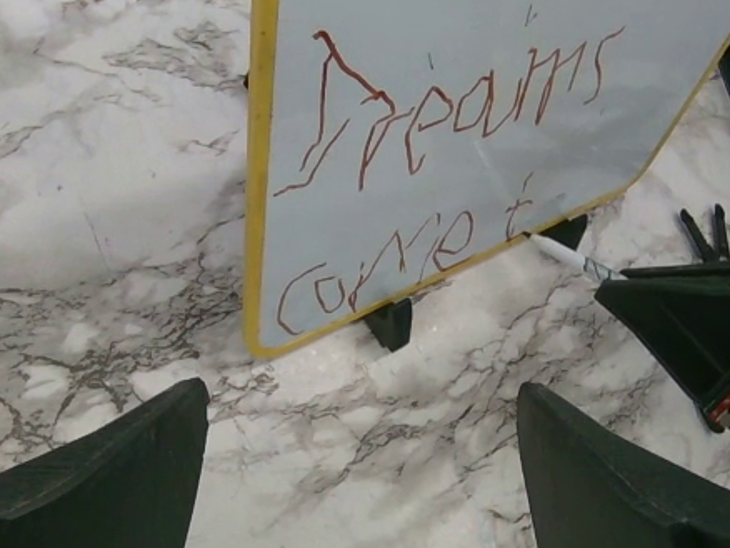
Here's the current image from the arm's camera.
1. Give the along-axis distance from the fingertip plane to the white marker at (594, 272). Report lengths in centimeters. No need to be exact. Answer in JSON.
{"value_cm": 17}
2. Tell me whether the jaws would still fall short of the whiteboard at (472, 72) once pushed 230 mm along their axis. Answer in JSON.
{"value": false}
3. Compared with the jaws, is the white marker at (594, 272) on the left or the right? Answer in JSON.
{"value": "right"}
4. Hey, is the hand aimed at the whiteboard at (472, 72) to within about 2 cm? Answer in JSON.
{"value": false}
